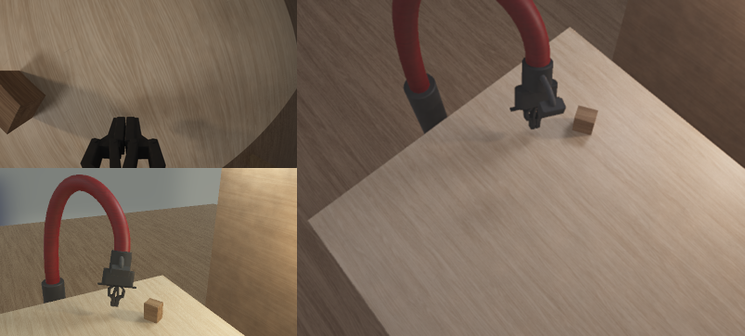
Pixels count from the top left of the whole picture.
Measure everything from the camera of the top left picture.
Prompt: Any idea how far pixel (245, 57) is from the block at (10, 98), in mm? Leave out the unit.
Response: 343

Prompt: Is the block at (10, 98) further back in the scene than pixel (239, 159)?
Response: no

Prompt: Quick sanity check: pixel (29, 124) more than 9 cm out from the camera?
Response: yes

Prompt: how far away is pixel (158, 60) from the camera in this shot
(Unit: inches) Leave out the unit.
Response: 7.7

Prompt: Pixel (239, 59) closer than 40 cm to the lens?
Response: yes

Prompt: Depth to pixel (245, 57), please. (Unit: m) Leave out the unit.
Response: 0.240

